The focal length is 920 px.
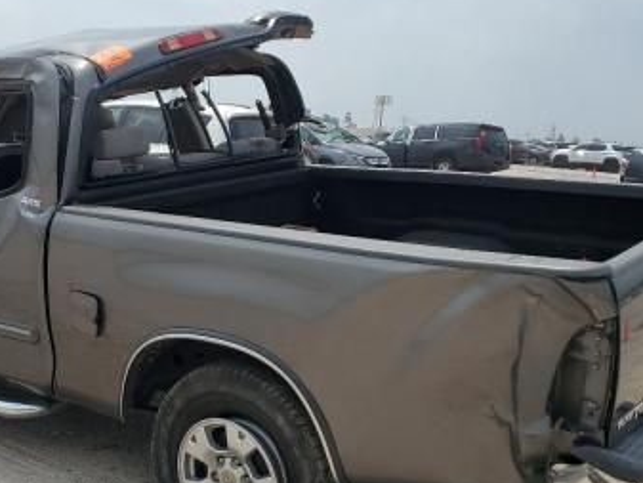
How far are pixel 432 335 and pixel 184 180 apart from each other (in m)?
2.09

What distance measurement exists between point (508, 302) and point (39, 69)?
2395 millimetres

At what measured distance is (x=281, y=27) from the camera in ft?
15.9

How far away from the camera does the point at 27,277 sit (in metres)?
3.82

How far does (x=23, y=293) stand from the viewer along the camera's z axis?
3.85 metres

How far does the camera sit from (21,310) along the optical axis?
153 inches

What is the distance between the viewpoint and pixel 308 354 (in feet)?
10.1

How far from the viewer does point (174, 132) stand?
15.2 ft

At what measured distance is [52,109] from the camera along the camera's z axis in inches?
153

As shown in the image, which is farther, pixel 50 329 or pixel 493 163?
pixel 493 163

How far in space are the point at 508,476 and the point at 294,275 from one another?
92cm

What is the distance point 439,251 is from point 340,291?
0.34 metres

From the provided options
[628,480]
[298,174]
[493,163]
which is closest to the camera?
[628,480]

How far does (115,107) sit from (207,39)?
61cm

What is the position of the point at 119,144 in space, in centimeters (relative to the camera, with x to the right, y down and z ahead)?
(-91, -44, 411)

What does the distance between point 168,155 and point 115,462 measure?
1.52m

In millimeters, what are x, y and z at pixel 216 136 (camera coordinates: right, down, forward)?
(-561, -558, 4902)

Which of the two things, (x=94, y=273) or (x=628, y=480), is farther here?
(x=94, y=273)

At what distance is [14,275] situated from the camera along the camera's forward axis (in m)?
3.87

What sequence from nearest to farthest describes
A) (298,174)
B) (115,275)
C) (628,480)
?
(628,480), (115,275), (298,174)

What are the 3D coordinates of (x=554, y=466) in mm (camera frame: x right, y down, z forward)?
(679, 662, 2759)

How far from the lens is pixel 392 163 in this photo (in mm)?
26127
